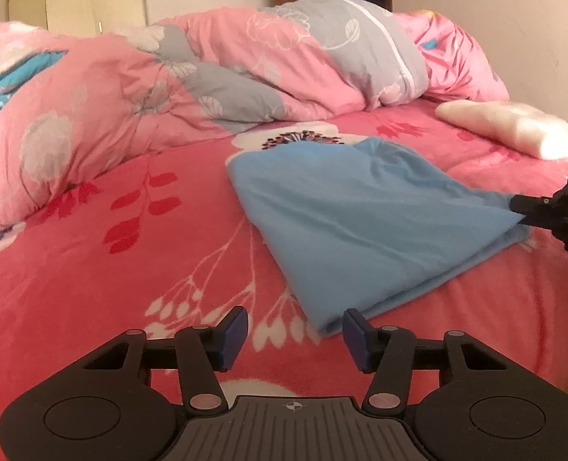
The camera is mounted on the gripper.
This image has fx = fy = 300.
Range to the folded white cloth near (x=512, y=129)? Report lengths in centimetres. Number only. 39.9
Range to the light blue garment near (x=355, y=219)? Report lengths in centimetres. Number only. 25.6
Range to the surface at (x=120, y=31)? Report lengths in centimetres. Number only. 39.7
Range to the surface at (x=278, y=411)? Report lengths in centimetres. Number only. 5.9
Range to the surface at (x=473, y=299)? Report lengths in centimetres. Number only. 17.2
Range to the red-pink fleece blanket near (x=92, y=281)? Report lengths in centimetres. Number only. 23.4
